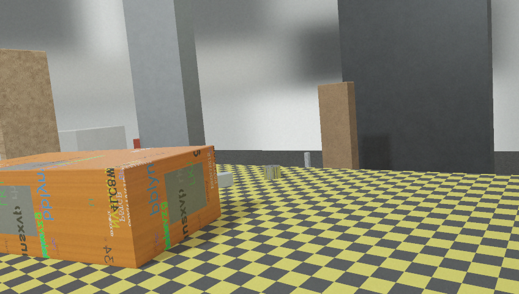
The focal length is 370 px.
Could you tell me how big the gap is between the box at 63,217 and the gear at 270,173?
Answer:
0.162 m.
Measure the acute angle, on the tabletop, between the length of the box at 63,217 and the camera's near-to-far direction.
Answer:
66°.
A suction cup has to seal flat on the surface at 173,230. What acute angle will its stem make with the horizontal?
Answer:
0°.
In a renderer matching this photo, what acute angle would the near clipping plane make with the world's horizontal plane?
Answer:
84°.
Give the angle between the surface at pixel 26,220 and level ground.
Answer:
90°.
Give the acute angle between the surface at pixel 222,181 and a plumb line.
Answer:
0°.
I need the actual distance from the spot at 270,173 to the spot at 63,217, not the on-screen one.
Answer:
0.285 m.
